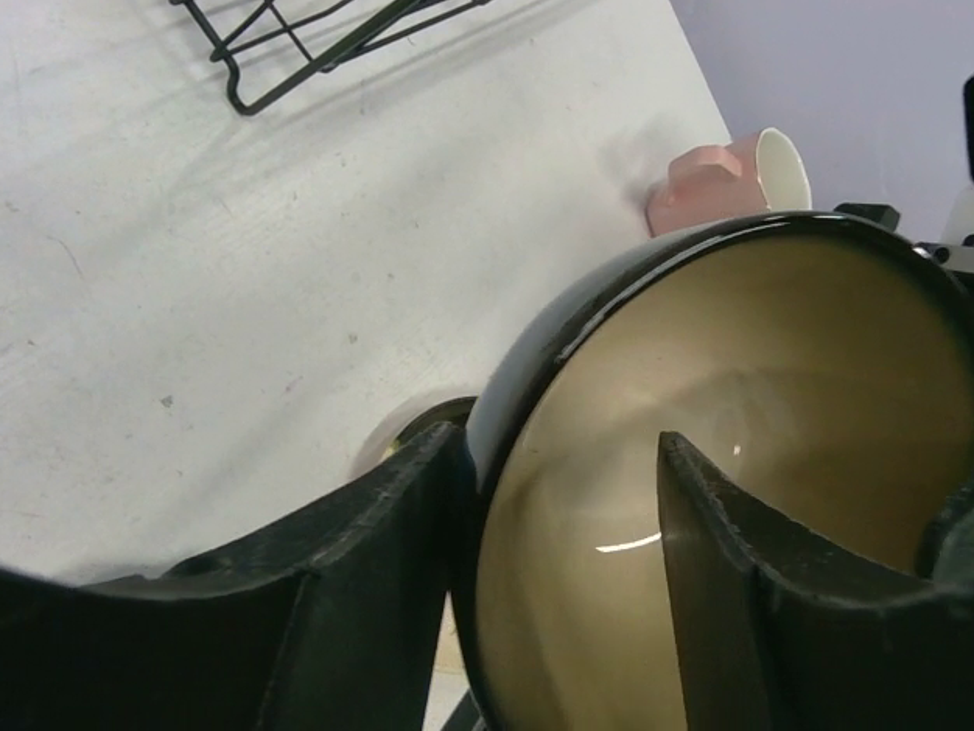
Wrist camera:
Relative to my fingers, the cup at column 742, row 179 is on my right.
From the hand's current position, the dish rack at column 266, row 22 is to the left.
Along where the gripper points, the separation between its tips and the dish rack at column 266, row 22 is 27 cm.
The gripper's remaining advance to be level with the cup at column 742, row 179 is 33 cm.
